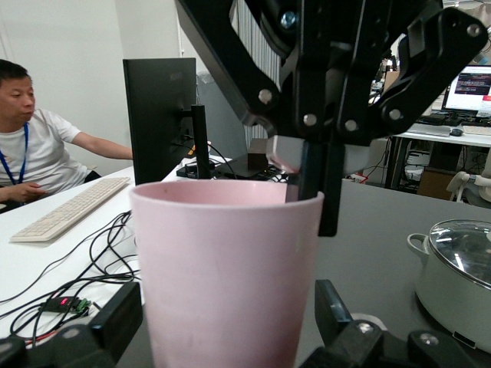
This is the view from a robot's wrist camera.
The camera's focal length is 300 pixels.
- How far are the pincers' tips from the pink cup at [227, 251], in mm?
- 70 mm
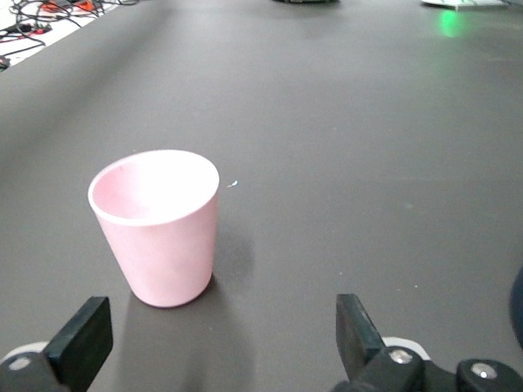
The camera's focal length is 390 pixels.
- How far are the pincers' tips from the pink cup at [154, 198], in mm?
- 129 mm
